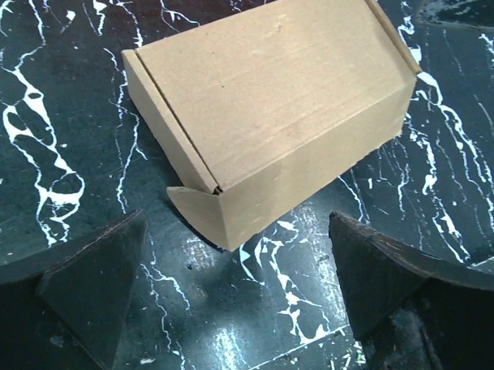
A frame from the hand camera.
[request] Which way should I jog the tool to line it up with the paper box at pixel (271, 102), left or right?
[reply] right
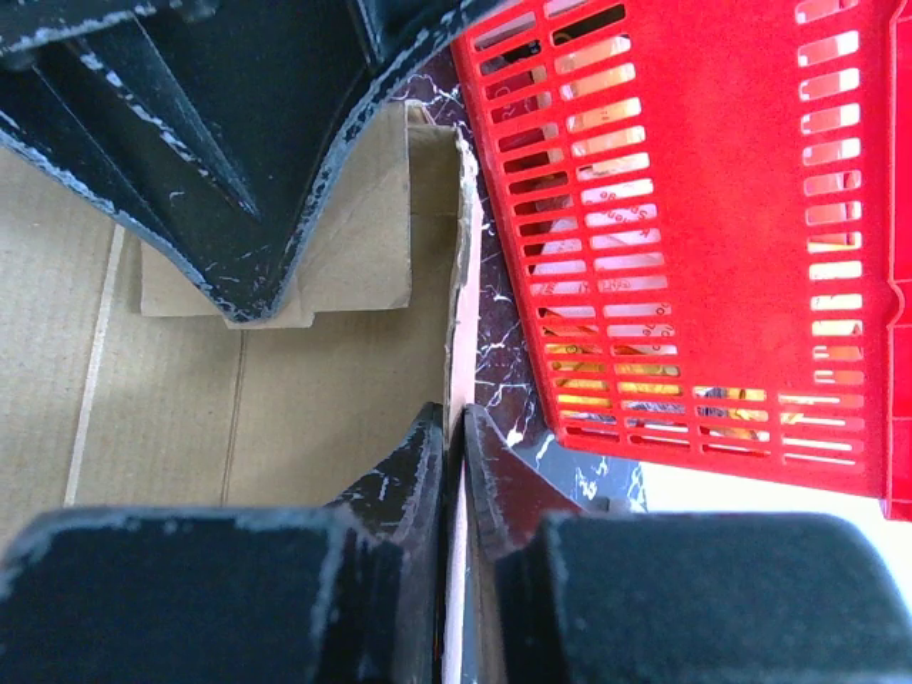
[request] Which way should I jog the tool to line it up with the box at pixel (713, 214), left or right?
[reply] right
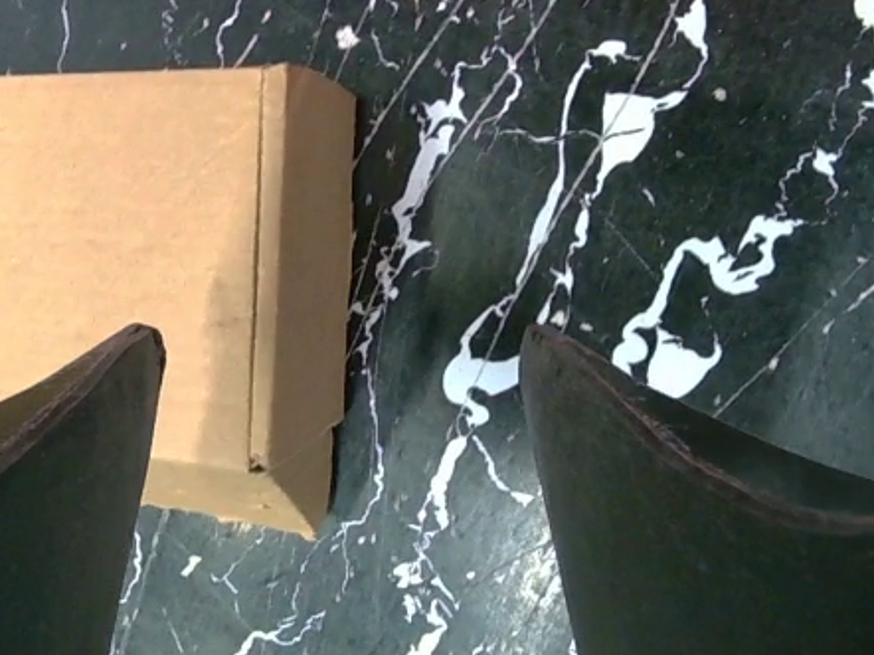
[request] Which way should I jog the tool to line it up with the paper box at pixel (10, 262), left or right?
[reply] left
